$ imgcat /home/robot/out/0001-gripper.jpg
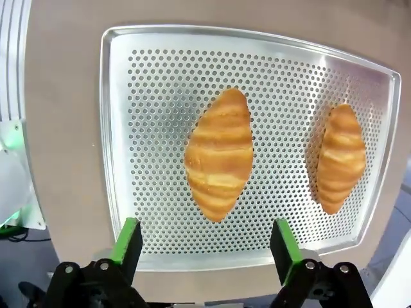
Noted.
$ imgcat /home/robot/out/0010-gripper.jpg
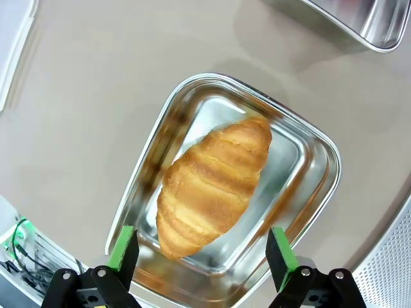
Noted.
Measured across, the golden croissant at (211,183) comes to 6.5 centimeters.
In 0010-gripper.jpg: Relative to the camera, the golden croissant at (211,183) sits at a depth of 16.6 centimeters.
